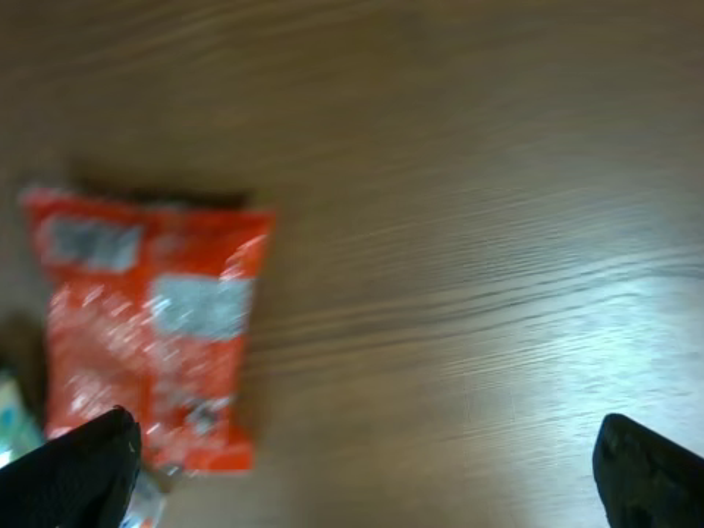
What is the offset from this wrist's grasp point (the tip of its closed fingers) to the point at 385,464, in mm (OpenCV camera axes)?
(18, 91, 204)

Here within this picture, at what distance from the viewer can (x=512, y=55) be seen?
215 mm

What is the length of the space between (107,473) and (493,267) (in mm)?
207

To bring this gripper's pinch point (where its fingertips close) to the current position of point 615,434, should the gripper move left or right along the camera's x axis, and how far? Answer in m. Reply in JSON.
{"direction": "right", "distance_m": 0.046}

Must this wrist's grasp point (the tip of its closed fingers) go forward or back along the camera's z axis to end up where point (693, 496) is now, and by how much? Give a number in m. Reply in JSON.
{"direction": "back", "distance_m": 0.029}

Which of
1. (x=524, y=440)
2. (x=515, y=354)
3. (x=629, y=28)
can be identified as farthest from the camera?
(x=524, y=440)

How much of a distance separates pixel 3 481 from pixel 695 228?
0.964ft

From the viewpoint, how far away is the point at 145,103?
22.4 centimetres

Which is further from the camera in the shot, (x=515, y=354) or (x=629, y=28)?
(x=515, y=354)

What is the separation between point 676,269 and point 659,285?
0.040 ft

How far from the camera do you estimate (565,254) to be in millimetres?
249

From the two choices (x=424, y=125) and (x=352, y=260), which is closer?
(x=424, y=125)

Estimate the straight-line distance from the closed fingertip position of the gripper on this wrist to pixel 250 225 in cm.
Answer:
15.4

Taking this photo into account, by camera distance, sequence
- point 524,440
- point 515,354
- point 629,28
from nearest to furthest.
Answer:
point 629,28
point 515,354
point 524,440

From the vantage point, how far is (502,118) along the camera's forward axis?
225mm

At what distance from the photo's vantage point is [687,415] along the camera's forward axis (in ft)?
0.937

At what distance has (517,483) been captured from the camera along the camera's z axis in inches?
11.99

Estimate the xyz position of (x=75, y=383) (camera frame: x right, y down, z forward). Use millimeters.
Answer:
(-140, 61, 244)

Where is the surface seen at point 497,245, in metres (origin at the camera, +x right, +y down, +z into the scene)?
(0.077, -0.010, 0.248)

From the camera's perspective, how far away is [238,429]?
289mm

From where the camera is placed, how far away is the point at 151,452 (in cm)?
26.7

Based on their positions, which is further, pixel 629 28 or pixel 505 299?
pixel 505 299

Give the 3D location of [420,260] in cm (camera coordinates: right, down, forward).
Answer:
(3.6, -0.2, 25.0)

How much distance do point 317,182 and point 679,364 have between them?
0.235 m

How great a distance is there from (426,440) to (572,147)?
188 millimetres

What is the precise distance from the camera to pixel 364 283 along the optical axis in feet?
0.838

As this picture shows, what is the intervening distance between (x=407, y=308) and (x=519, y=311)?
0.206 ft
